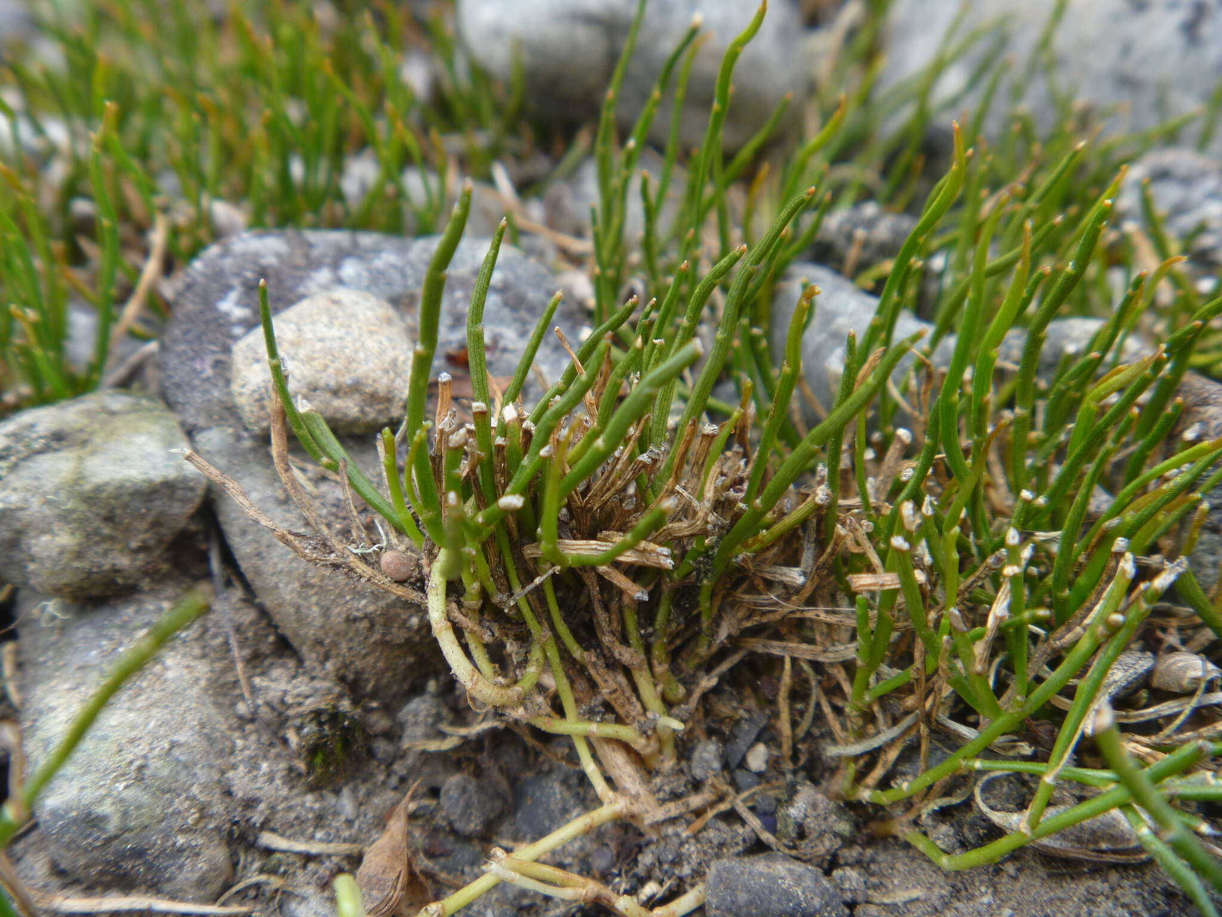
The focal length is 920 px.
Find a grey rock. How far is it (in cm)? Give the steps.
Position in the image: (220, 433)
Opposite edges: (312, 664), (345, 235)
Span in pixels = sqrt((345 - 312)**2 + (664 - 235)**2) = 430 px
Physical span ~ 3.7 cm
Depth = focal length * physical span / span in pixels = 920 * 3.7 / 430 = 7.9 cm
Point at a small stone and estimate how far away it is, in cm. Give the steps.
Position in the image: (329, 362)
Opposite edges: (230, 375), (411, 351)
Span in pixels = sqrt((411 - 230)**2 + (375 - 351)**2) = 183 px
Physical span ~ 1.4 cm
Depth = focal length * physical span / span in pixels = 920 * 1.4 / 183 = 7.0 cm
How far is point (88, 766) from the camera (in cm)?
6.1
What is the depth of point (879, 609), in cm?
5.8
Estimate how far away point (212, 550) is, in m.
0.07
